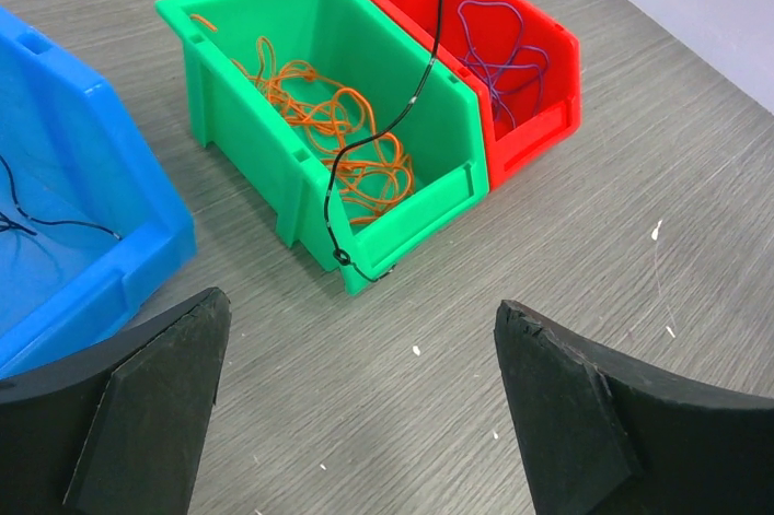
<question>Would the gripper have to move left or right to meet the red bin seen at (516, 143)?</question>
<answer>That's right.</answer>
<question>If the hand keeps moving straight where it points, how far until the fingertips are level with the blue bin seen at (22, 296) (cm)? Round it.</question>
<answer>The blue bin seen at (22, 296) is 5 centimetres ahead.</answer>
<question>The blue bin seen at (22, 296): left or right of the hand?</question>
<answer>The blue bin seen at (22, 296)? left.</answer>
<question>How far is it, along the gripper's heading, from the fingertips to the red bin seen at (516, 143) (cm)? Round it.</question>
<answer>About 18 centimetres, forward only.</answer>
